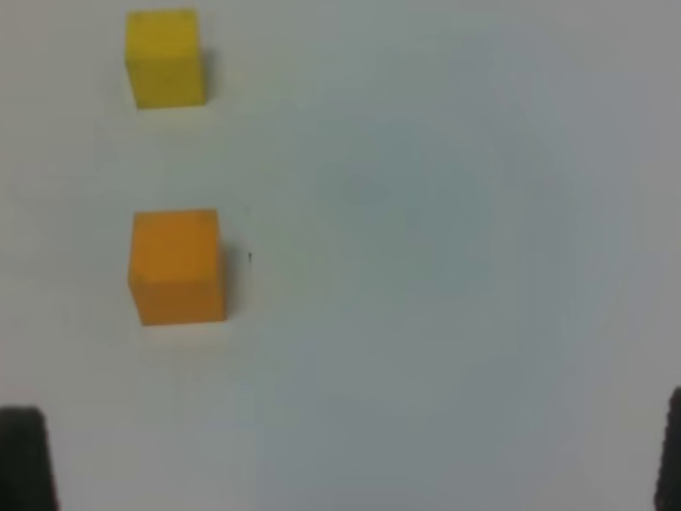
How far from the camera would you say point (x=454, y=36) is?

About 550 millimeters

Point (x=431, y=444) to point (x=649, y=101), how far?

About 266 millimeters

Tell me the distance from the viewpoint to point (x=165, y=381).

About 395 millimeters

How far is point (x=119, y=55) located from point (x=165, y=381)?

About 237 millimeters

